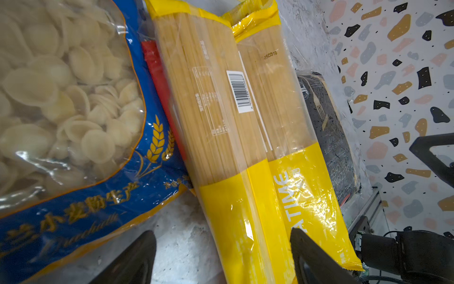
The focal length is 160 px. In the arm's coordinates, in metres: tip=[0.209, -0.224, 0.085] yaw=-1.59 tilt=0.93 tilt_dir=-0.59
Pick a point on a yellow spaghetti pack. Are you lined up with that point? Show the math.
Yellow spaghetti pack: at (309, 207)
Where the gripper would land, going straight down: (176, 225)
Offset right in the image ≈ 0.128 m
Offset up in the image ≈ 0.012 m
Image right, in the arm's axes = (cos(yaw), sin(yaw)) = (cos(-1.59), sin(-1.59)) = (-0.019, -1.000)
Image up, in the arm's axes = (-sin(yaw), cos(yaw)) = (1.000, -0.019)
Move = offset right × image right + offset up × image up = 0.128 × (-0.019, -1.000) + 0.012 × (1.000, -0.019) = (0.010, -0.128) m
Goal = tip + move = (0.209, -0.224) + (0.010, -0.128) = (0.219, -0.352) m
Distance to move = √(0.010² + (-0.128)²) = 0.128 m
Lined up (within 0.02 m)? 0.128 ≥ 0.02, so no
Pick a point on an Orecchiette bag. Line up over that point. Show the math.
Orecchiette bag: at (92, 166)
Where the gripper would land, going straight down: (176, 225)
Offset right in the image ≈ -0.070 m
Offset up in the image ≈ 0.042 m
Image right, in the arm's axes = (cos(yaw), sin(yaw)) = (cos(-1.59), sin(-1.59)) = (-0.019, -1.000)
Image up, in the arm's axes = (-sin(yaw), cos(yaw)) = (1.000, -0.019)
Move = offset right × image right + offset up × image up = -0.070 × (-0.019, -1.000) + 0.042 × (1.000, -0.019) = (0.043, 0.069) m
Goal = tip + move = (0.209, -0.224) + (0.043, 0.069) = (0.252, -0.155) m
Distance to move = √(0.043² + 0.069²) = 0.081 m
Already lined up (within 0.02 m)? 0.081 ≥ 0.02, so no
